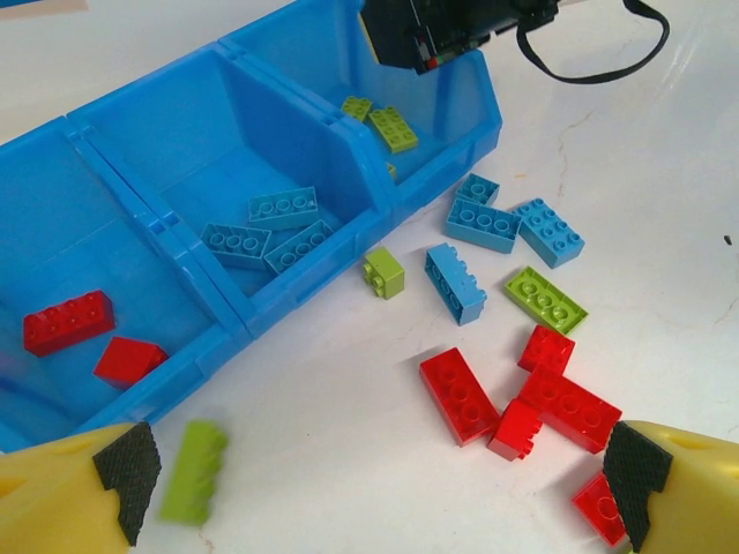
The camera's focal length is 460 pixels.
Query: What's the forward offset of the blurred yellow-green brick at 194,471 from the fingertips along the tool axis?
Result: Approximately 5.8in.
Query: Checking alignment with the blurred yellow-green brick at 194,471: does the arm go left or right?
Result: Left.
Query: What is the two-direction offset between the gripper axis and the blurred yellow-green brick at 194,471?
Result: 4.8in to the left, 7.1in down.
